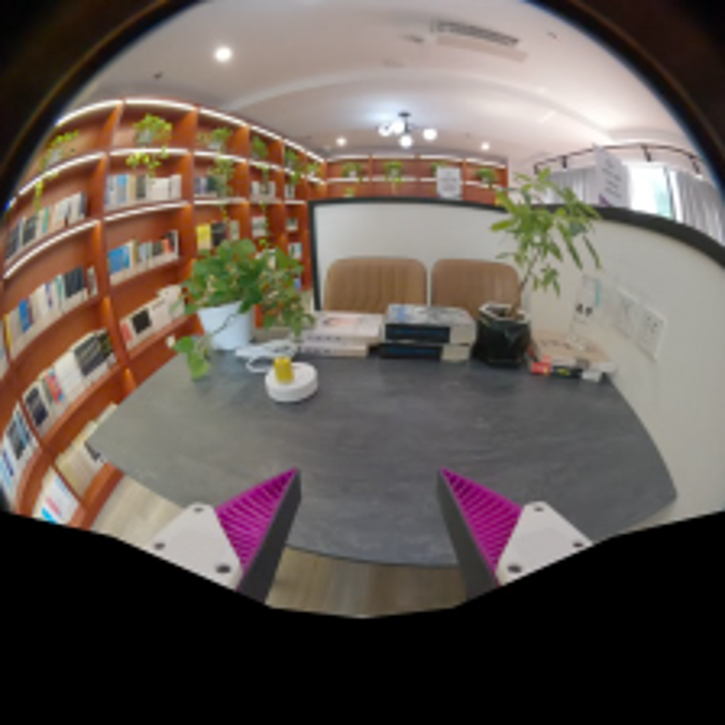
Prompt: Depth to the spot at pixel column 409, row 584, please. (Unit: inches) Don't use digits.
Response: thirty-one inches

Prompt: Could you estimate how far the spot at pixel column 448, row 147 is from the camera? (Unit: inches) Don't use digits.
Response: one hundred thirty-five inches

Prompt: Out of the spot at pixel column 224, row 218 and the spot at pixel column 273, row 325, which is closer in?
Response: the spot at pixel column 273, row 325

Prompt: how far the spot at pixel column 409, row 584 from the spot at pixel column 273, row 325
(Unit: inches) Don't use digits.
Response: forty inches

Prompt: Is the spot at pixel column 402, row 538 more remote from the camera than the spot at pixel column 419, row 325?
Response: no

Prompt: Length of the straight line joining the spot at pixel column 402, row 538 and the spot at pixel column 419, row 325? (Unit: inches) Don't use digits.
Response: seventeen inches

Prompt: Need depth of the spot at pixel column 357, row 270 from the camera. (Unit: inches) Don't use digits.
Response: forty-three inches

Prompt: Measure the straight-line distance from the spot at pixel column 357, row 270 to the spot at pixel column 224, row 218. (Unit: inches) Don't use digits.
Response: sixty-nine inches

